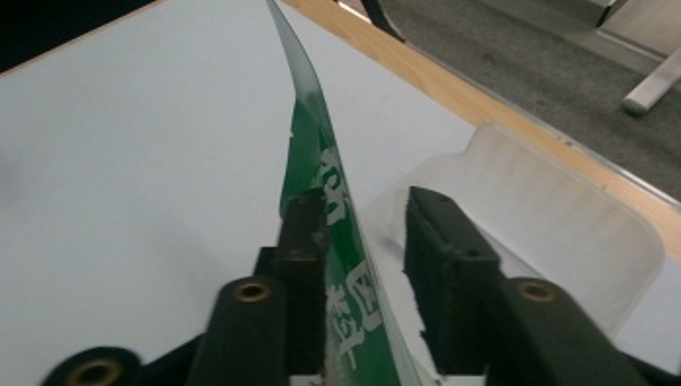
<question>What depth does the camera see the point at <55, 73> at? Answer in cm.</question>
<answer>45.0</answer>
<question>From where this photo was taken, how far away is the point at <173, 243>? Answer in cm.</question>
<answer>33.3</answer>
<question>Need the closer of the point at <126, 339> and the point at <644, 91> to the camera.</question>
<answer>point at <126, 339></answer>
<question>Which sits closer to the camera, the point at <114, 126> or the point at <617, 165>, in this frame?</question>
<answer>point at <114, 126></answer>
